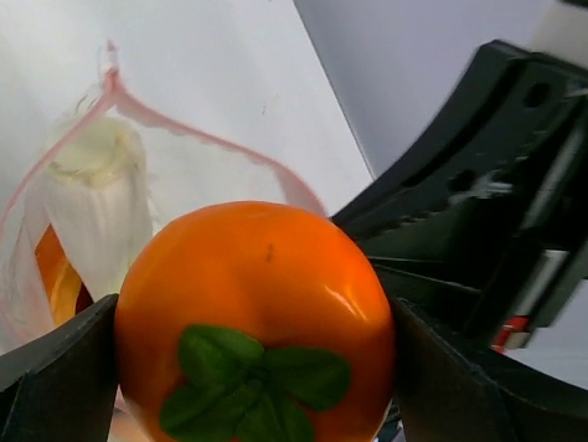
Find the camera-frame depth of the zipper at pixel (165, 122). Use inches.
roughly 20.1 inches
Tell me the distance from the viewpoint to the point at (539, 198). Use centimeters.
roughly 15.8 centimeters
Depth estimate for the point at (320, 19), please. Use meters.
roughly 0.830 meters
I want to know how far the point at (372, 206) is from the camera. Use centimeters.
roughly 17.5 centimeters
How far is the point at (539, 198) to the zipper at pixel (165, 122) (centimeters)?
roughly 42.4 centimeters
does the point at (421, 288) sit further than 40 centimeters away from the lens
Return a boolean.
false
